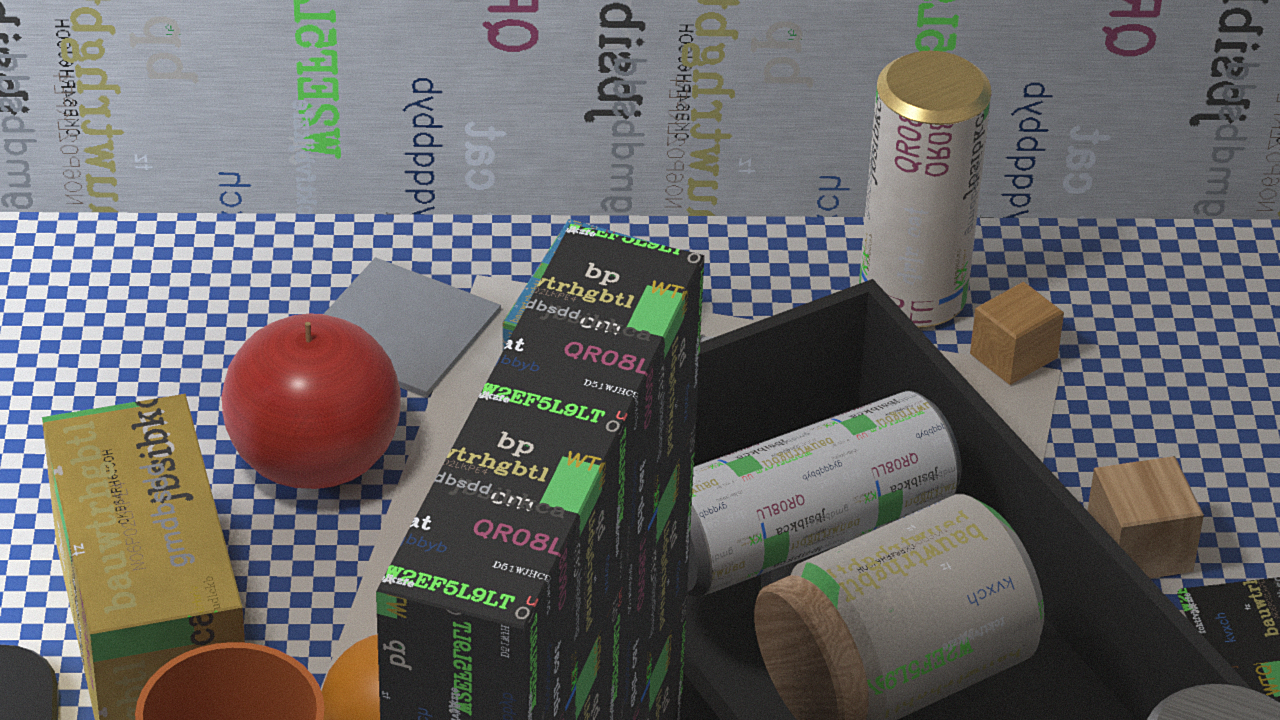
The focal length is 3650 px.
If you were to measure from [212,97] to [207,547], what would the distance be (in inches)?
22.07

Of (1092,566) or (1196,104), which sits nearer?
(1092,566)

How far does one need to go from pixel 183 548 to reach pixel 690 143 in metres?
0.618

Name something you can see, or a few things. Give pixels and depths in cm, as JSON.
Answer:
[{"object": "can", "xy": [817, 489], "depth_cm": 155.6}, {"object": "box", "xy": [137, 544], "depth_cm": 153.0}]

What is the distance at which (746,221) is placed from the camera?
1818mm

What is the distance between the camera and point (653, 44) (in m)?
2.022

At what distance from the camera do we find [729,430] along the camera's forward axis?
1677 mm

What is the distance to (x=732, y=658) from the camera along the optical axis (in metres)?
1.595

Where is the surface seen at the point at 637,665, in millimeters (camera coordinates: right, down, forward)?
(-1, 116, 1388)

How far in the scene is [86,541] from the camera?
5.022 ft

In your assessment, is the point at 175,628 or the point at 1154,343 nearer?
the point at 175,628

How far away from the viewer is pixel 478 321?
1.751 meters

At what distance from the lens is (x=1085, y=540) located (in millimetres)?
1562

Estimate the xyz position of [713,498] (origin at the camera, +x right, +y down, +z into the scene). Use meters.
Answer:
(0.031, 0.058, 1.541)

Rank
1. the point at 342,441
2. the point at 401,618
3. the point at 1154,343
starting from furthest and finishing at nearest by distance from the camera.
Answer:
the point at 1154,343
the point at 342,441
the point at 401,618

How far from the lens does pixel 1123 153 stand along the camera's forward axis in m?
2.083

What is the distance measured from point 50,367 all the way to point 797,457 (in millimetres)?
385

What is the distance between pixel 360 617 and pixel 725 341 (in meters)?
0.205
